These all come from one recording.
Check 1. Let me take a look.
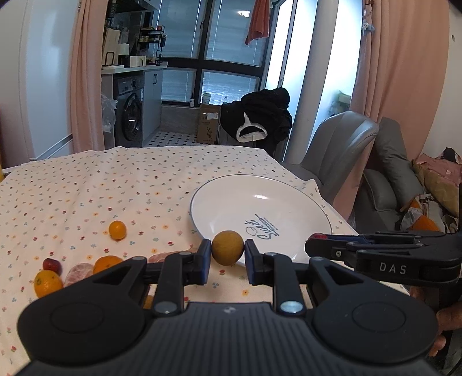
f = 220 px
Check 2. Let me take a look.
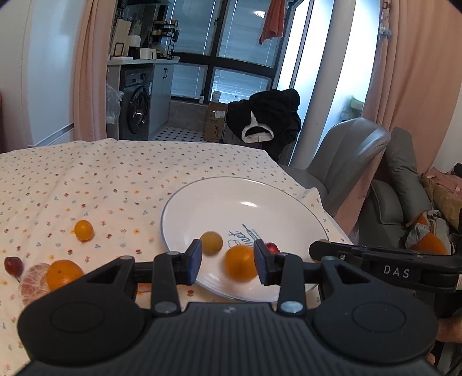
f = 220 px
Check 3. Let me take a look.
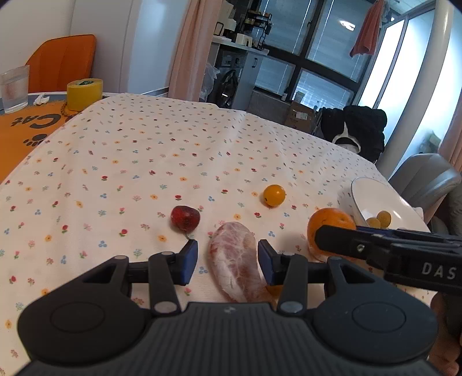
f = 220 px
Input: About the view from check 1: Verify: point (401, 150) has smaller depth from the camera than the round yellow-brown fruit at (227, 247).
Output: No.
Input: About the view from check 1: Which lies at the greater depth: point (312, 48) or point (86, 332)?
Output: point (312, 48)
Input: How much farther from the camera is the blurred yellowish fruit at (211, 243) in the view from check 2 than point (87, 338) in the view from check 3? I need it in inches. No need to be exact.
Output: 8
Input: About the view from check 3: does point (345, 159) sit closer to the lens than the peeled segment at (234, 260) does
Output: No.
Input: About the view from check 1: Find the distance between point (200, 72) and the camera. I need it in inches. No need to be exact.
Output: 95
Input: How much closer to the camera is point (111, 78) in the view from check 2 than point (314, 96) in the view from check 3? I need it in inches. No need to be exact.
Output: 49
